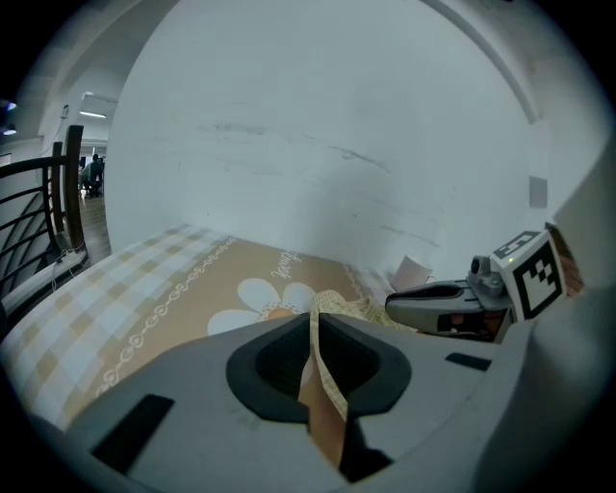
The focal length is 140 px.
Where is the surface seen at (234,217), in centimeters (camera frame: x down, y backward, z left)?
(-7.7, -36.0, 19.8)

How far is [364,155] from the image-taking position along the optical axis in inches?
12.32

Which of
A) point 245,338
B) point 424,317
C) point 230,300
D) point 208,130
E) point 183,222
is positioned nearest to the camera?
point 245,338

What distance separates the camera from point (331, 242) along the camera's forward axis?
39.4 centimetres

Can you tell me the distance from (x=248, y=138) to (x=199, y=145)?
143mm

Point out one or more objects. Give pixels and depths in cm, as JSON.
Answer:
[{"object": "cloth", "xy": [326, 380], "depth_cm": 12.7}]

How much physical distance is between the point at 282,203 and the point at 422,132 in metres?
0.443

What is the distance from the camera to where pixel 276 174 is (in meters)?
0.327

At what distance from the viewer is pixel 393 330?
75mm

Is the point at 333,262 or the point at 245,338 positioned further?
the point at 333,262

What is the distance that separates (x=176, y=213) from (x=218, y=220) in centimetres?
15.2

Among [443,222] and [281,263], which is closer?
[281,263]

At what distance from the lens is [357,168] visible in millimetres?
326

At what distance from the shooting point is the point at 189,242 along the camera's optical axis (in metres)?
0.288

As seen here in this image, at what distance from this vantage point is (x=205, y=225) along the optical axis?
365 millimetres

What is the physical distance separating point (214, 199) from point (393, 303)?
444mm

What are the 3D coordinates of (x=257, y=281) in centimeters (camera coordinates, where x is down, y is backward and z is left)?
(6.4, -24.7, 9.1)

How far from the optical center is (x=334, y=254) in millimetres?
408
